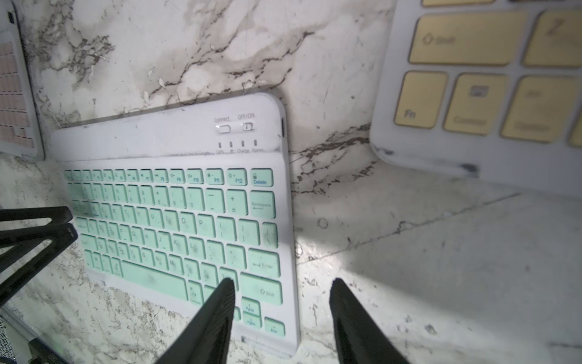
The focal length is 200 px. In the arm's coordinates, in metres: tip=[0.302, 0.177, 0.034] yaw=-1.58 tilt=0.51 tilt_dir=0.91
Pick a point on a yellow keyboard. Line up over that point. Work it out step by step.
Yellow keyboard: at (477, 111)
Where the gripper would land: (302, 264)
Gap right in the image ≈ 0.068 m
Gap up in the image ≈ 0.076 m
Image right, in the arm's axes = (cos(yaw), sin(yaw)) = (cos(-1.58), sin(-1.58)) = (-0.009, -1.000)
Image up, in the arm's axes = (-sin(yaw), cos(yaw)) = (1.000, -0.009)
Move = gap right * image right + gap up * image up = 0.068 * (-0.009, -1.000) + 0.076 * (1.000, -0.009) = (0.075, -0.069) m
New position = tip + move = (0.302, 0.177) + (0.075, -0.069) = (0.377, 0.108) m
Distance to move = sqrt(0.075^2 + (-0.069)^2) = 0.102 m
Lined up to begin with (within 0.02 m)? 0.102 >= 0.02, so no
